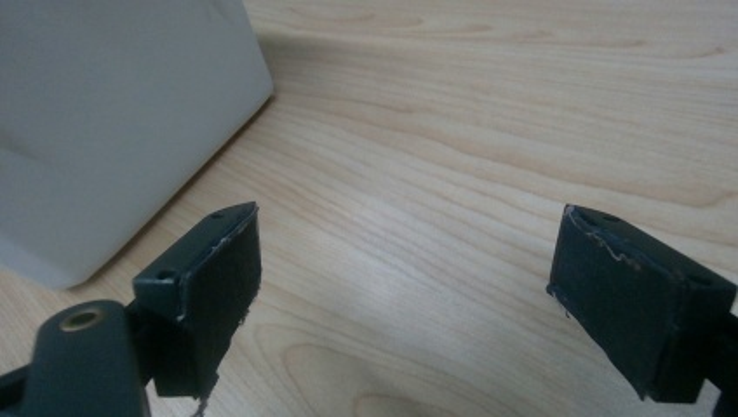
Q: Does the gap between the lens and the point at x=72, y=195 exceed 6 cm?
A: yes
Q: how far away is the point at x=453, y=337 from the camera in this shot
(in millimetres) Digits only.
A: 121
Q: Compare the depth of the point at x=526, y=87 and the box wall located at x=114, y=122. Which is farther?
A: point at x=526, y=87
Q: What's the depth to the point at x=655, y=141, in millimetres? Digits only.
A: 155
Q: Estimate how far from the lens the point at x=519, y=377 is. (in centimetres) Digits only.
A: 10.9
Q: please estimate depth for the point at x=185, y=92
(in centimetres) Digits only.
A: 17.7
